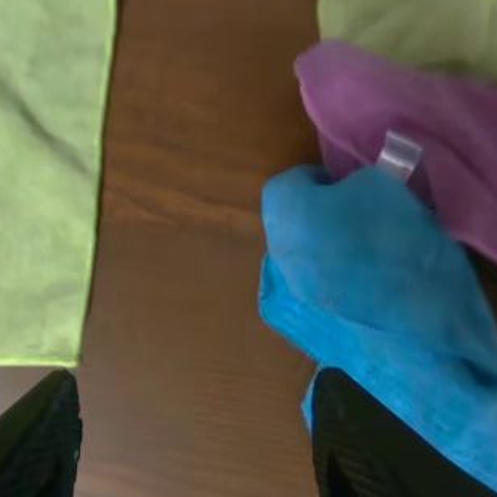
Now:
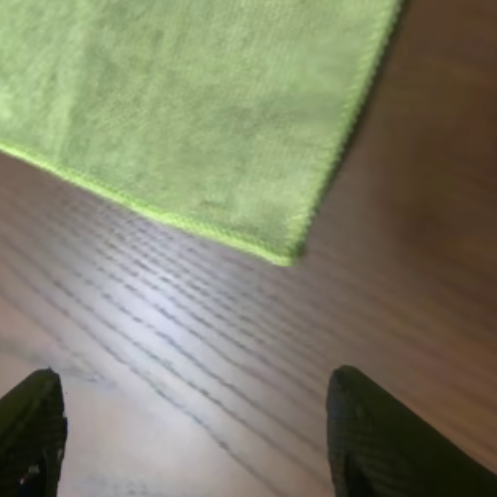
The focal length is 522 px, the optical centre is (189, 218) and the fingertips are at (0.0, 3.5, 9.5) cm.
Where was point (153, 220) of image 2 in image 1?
out of view
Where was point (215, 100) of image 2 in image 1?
[20, 293]
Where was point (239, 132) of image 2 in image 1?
[37, 306]
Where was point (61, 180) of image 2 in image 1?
out of view
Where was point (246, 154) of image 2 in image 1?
[43, 316]
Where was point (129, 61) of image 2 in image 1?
out of view
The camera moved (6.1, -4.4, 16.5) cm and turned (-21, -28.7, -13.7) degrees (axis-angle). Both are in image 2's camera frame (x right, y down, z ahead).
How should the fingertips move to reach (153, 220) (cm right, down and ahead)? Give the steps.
Same point in image 1: out of view, so can't triangulate
Depth ≈ 18.1 cm
Right of the camera = (x − centre x) × depth / focal length = (153 − 189) × 18.1 / 522 = -1.2 cm
Down from the camera = (y − centre y) × depth / focal length = (220 − 218) × 18.1 / 522 = 0.1 cm
Offset = (right, down, depth) − fingertips = (-1.2, 0.1, 18.1) − (0.0, 3.5, 9.5) = (-1.2, -3.4, 8.6) cm
Between the fingers? no
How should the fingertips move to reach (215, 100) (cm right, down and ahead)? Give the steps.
Same point in image 1: (20, 293)
Lens distortion: small
With the camera's turn undone = (20, 293) rotated by (21, 28.7, 13.7) degrees = (299, 87)
Disparity in x = 299 − 215 = 84 px
Pixels from centre = 299 − 189 = 110 px
Depth = (focal length × move right − pixels from centre × move ahead) / disparity = (522 × 6.1 − 110 × 16.5) / 84 = (3184.2 − 1815) / 84 = 1369.2 / 84 = 16.3 cm
Right of the camera = (x − centre x) × depth / focal length = (215 − 189) × 16.3 / 522 = 0.8 cm
Down from the camera = (y − centre y) × depth / focal length = (100 − 218) × 16.3 / 522 = -3.7 cm
Offset = (right, down, depth) − fingertips = (0.8, -3.7, 16.3) − (0.0, 3.5, 9.5) = (0.8, -7.2, 6.8) cm
Between the fingers? no
